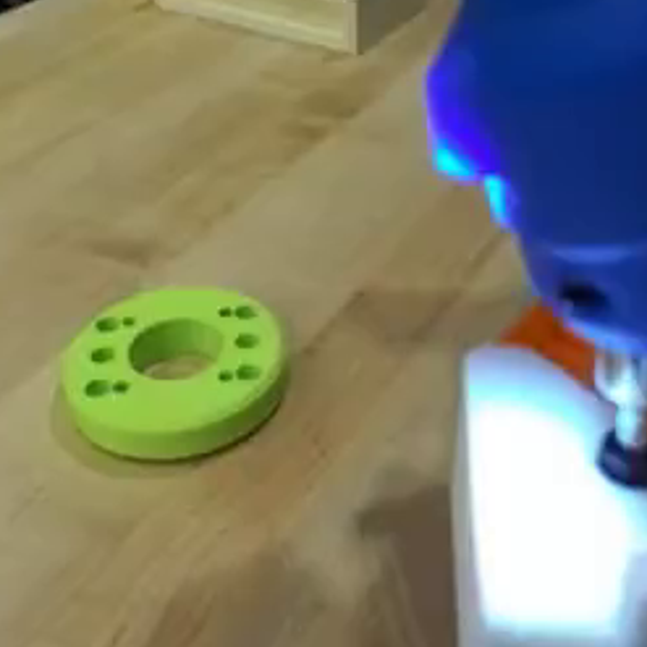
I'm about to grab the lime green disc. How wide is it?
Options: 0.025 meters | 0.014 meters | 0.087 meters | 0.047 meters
0.087 meters
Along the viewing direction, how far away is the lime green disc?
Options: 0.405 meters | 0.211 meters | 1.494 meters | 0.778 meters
0.405 meters
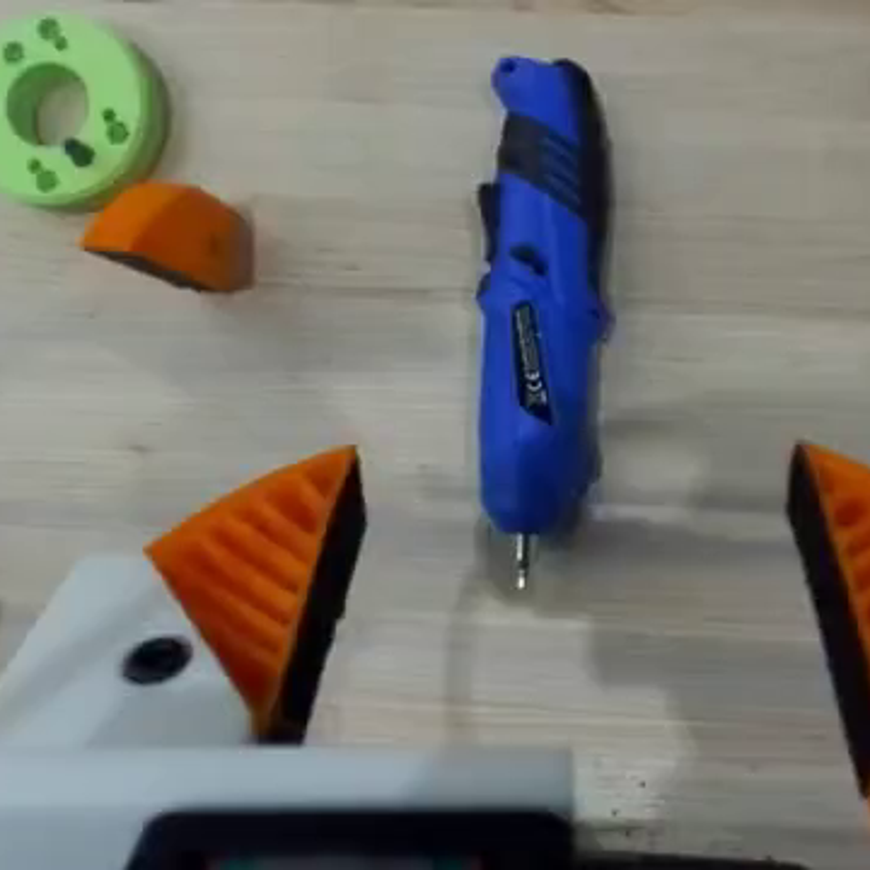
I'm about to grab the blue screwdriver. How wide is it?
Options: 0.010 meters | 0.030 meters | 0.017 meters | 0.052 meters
0.052 meters
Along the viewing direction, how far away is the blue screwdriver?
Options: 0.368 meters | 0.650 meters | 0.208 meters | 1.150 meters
0.368 meters
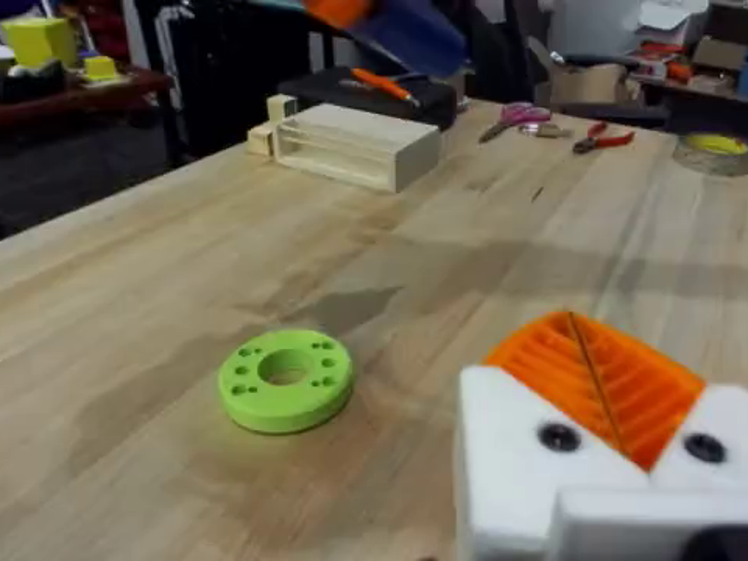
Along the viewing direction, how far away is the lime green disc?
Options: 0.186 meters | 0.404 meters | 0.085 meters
0.404 meters
